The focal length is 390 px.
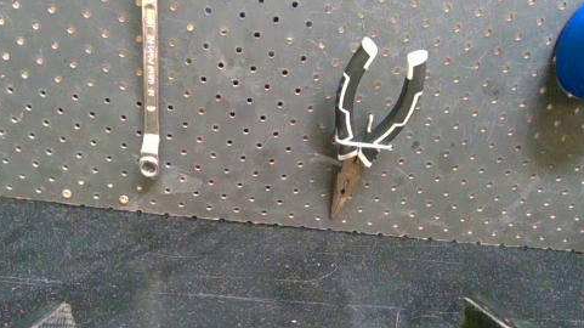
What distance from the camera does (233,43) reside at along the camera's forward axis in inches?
12.16

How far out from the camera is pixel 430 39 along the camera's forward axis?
0.326 meters

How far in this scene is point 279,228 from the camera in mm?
375

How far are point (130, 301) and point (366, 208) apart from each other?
0.735 feet

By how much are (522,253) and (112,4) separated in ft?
1.442

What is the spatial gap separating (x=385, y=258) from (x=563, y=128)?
7.63 inches

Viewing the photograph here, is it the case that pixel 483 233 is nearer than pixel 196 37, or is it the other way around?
pixel 196 37

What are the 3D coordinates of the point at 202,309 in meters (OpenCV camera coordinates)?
(-0.065, 0.105, 0.276)

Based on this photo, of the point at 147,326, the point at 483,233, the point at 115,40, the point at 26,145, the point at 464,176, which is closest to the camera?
the point at 147,326

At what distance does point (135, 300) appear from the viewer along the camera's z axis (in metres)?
0.271

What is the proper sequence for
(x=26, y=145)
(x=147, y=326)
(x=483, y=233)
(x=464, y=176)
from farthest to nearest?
1. (x=483, y=233)
2. (x=464, y=176)
3. (x=26, y=145)
4. (x=147, y=326)

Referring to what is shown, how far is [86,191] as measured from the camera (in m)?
0.345

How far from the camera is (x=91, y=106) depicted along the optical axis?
1.033ft

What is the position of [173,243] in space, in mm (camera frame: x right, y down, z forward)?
(-103, 69, 330)

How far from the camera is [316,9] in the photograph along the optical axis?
1.006 ft

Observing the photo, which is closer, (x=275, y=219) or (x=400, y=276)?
(x=400, y=276)

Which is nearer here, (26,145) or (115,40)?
(115,40)

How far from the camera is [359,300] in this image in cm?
31.3

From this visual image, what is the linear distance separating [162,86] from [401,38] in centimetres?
19.5

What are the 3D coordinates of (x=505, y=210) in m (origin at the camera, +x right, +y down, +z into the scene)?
(0.206, 0.046, 0.399)

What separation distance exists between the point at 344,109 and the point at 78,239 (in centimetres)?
24.2

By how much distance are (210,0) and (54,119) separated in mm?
164

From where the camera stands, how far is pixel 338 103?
306 millimetres
